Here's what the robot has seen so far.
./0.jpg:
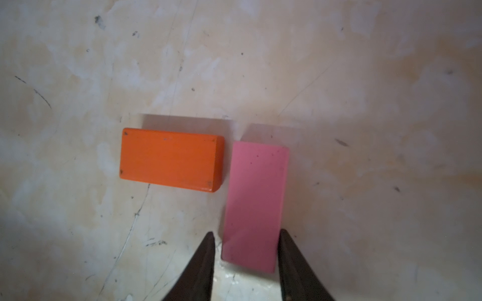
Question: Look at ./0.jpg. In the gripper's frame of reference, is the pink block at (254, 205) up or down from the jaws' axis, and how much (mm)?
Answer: Up by 25 millimetres.

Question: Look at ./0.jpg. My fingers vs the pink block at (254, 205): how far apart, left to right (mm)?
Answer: Right by 5 millimetres.

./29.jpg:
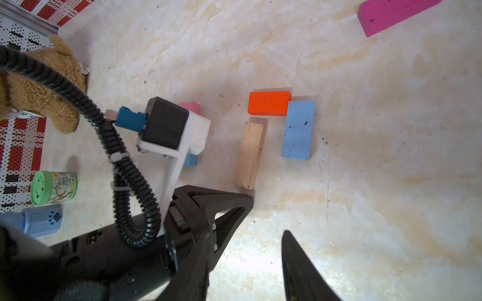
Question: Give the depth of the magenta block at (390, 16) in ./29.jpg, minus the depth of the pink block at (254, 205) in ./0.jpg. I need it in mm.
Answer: 76 millimetres.

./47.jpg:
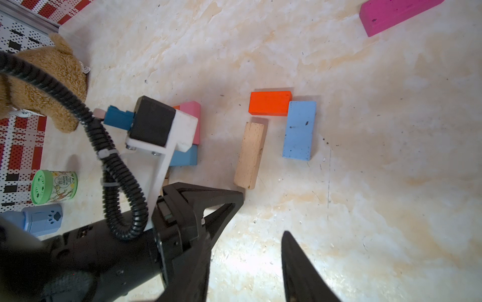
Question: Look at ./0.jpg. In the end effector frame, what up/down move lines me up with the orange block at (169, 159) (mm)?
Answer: Up by 40 millimetres.

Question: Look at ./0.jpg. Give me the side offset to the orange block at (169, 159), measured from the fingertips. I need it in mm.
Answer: Left by 42 millimetres.

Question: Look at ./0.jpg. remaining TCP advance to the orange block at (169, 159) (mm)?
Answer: 19 millimetres.

